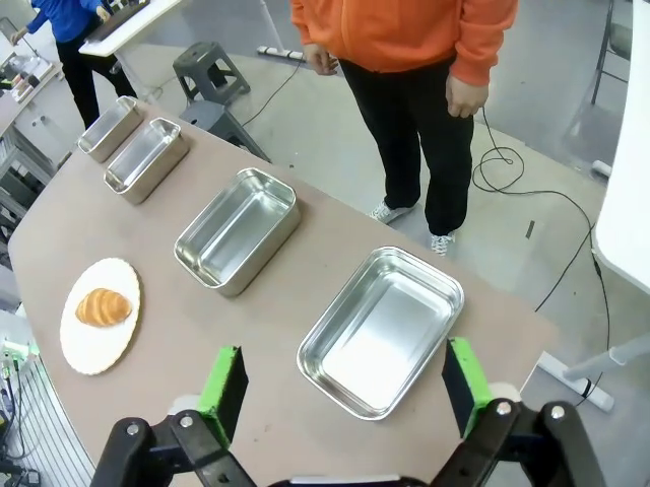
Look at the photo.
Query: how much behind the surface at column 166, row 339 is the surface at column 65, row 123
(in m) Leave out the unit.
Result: 1.50
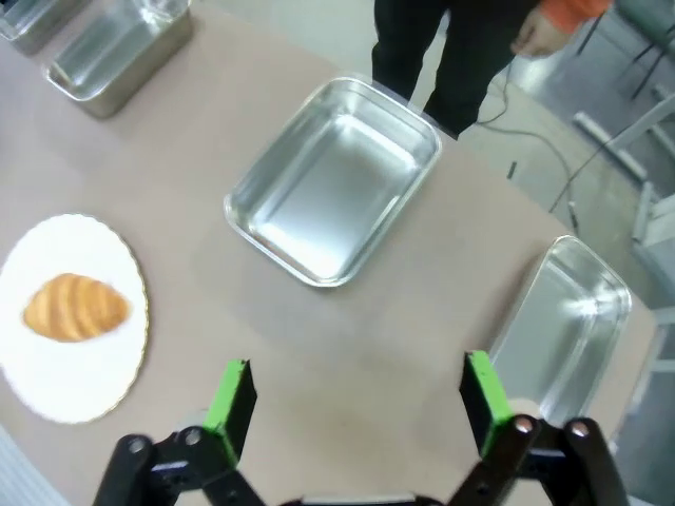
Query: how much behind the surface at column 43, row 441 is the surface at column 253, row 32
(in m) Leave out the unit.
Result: 0.10
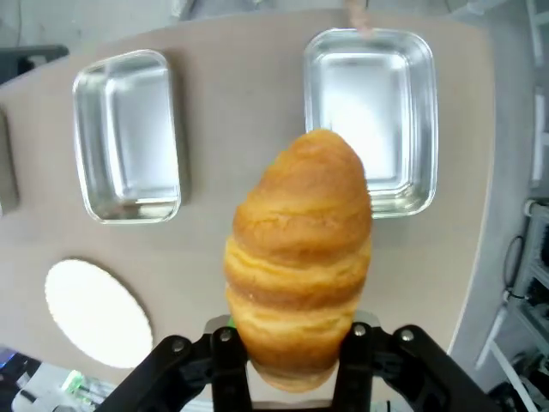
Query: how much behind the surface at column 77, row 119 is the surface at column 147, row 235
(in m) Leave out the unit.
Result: 0.10
